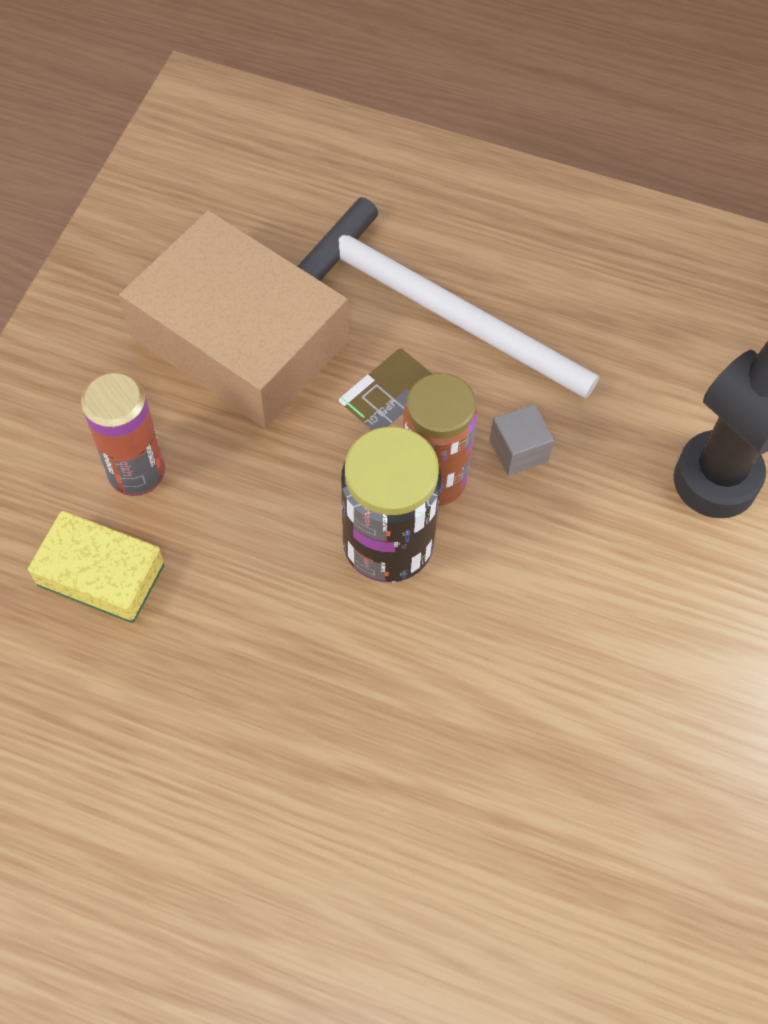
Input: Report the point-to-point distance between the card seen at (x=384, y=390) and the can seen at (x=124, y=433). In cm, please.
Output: about 27.4 cm
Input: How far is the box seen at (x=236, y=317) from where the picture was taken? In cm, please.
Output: about 119.2 cm
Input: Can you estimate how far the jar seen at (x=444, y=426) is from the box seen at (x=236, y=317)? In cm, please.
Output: about 25.1 cm
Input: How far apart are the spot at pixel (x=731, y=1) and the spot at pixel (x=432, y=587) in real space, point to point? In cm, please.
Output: about 175.5 cm
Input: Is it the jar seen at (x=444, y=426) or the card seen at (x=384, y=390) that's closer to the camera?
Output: the jar
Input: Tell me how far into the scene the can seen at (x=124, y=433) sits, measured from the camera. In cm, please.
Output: about 108.2 cm
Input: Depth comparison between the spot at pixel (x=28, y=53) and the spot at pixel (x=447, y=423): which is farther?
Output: the spot at pixel (x=28, y=53)
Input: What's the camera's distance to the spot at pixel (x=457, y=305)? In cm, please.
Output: about 125.6 cm
